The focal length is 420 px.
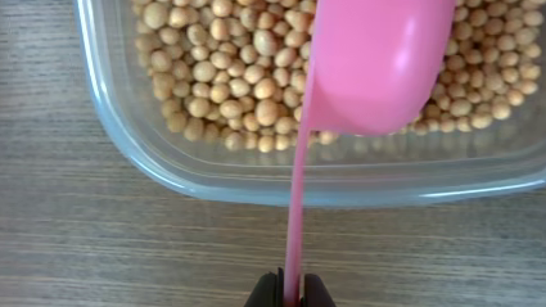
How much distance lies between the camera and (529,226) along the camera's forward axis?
7.75 inches

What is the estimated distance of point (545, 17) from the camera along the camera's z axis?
6.82 inches

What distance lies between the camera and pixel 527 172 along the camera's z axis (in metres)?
0.120

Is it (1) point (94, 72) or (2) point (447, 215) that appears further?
(2) point (447, 215)

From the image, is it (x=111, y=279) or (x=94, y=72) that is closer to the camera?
(x=94, y=72)

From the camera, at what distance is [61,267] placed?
0.722 ft

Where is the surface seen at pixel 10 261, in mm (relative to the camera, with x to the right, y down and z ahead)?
(-135, 56, 221)

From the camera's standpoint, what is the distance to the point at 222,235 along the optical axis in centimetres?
20.9

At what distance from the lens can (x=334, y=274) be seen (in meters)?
0.210

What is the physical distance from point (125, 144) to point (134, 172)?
84 mm

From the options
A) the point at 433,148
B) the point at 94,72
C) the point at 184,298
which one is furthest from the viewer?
the point at 184,298

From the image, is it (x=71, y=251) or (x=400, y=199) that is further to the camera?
(x=71, y=251)

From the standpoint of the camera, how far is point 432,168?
0.418 feet

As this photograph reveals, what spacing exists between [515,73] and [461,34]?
24mm

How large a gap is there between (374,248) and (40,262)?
0.171 meters

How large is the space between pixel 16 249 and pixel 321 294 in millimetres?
198

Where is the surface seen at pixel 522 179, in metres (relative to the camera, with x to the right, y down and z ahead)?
(0.074, 0.008, 0.120)

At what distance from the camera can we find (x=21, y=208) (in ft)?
0.700

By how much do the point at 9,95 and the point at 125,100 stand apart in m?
0.109

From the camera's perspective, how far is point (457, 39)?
0.477 feet

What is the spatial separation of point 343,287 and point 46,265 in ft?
0.501

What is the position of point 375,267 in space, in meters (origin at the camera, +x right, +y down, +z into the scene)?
(0.052, 0.057, 0.208)

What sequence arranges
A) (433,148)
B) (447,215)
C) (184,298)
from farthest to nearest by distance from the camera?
(184,298) > (447,215) > (433,148)
